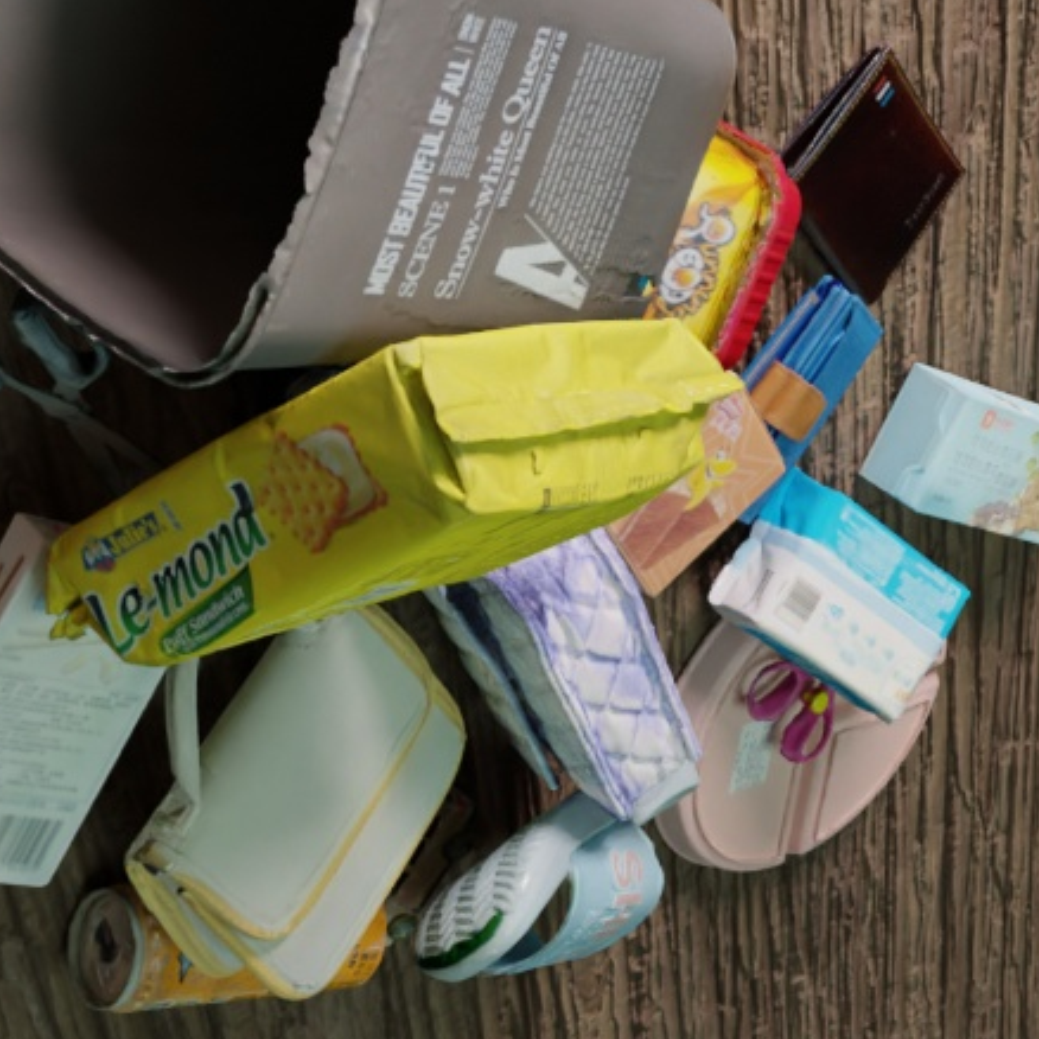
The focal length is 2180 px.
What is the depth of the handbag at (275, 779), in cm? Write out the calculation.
Endpoints: (299, 626), (299, 1000)
Physical size: about 16.7 cm
Size in the image = 1000 - 626 = 374 px
Distance = focal length * physical size / size in the image = 2180 * 16.7 / 374 = 97.3 cm
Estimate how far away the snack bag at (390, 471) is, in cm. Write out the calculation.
Endpoints: (48, 607), (737, 379)
Physical size: about 27.5 cm
Size in the image = sqrt((737 - 48)^2 + (607 - 379)^2) = 726 px
Distance = focal length * physical size / size in the image = 2180 * 27.5 / 726 = 82.6 cm
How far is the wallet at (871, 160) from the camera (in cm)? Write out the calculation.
Endpoints: (923, 101), (811, 249)
Physical size: about 9.7 cm
Size in the image = sqrt((923 - 811)^2 + (249 - 101)^2) = 186 px
Distance = focal length * physical size / size in the image = 2180 * 9.7 / 186 = 113.7 cm
